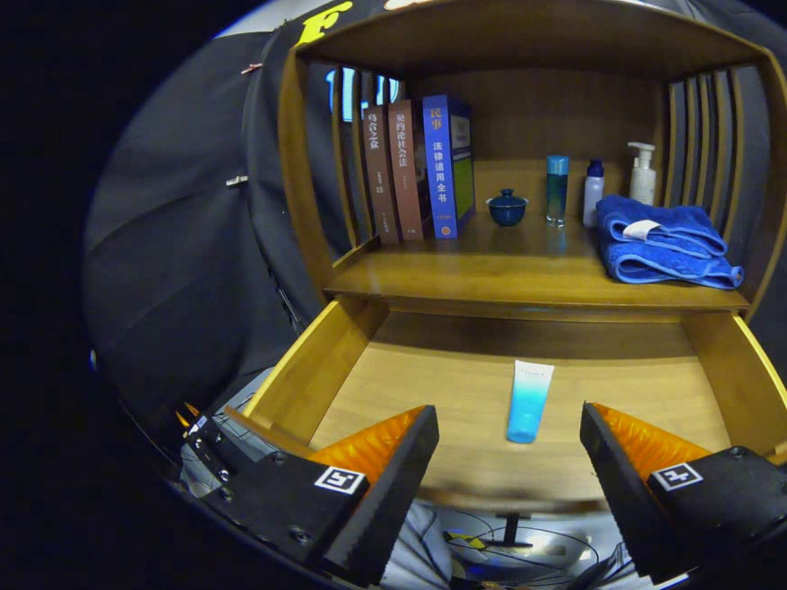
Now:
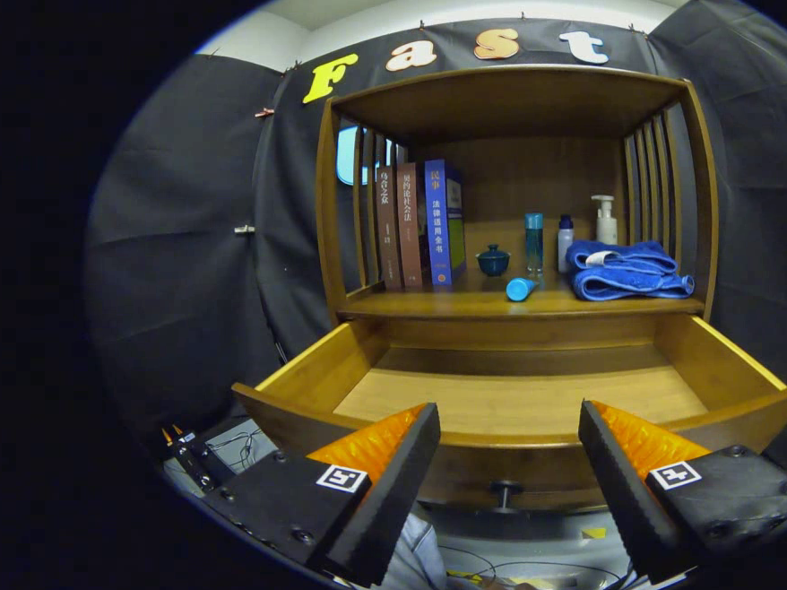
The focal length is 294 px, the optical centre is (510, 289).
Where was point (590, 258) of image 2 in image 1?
[629, 229]
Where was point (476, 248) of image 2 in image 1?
[487, 192]
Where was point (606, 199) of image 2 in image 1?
[645, 148]
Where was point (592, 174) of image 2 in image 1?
[629, 117]
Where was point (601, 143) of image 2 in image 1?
[640, 85]
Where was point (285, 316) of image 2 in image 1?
[286, 260]
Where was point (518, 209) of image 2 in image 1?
[539, 148]
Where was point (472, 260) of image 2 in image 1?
[483, 205]
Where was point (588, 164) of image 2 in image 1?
[624, 106]
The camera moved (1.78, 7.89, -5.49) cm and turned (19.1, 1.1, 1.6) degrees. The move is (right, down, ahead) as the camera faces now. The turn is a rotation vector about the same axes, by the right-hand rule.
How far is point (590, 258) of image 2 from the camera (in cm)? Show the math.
Match in image 1: (629, 229)
Lens distortion: too large to triangulate
Depth: about 42.5 cm
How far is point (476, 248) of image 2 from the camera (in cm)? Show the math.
Match in image 1: (487, 192)
Lens distortion: too large to triangulate
Depth: about 71.3 cm
